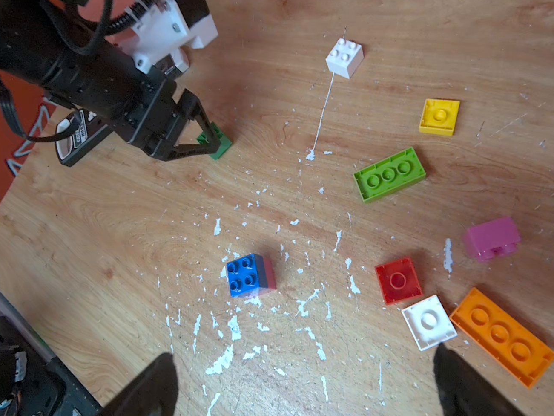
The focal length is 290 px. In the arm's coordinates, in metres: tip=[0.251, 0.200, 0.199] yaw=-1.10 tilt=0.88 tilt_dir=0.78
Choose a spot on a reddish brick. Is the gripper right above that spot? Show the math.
Reddish brick: at (270, 274)
Spot straight below the gripper: (377, 337)
Error right in the image ≈ -0.103 m
Error up in the image ≈ 0.055 m
Image right, in the arm's axes = (cos(yaw), sin(yaw)) = (cos(-1.10), sin(-1.10)) = (0.454, -0.891)
Image up, in the arm's axes = (-sin(yaw), cos(yaw)) = (0.891, 0.454)
Move = error right · image right + error up · image up = -0.103 · (0.454, -0.891) + 0.055 · (0.891, 0.454) = (0.002, 0.117) m
Goal = tip + move = (0.251, 0.200) + (0.002, 0.117) = (0.253, 0.317) m
Distance to move = √(0.002² + 0.117²) = 0.117 m
Lined up (within 0.02 m)? 0.117 ≥ 0.02, so no
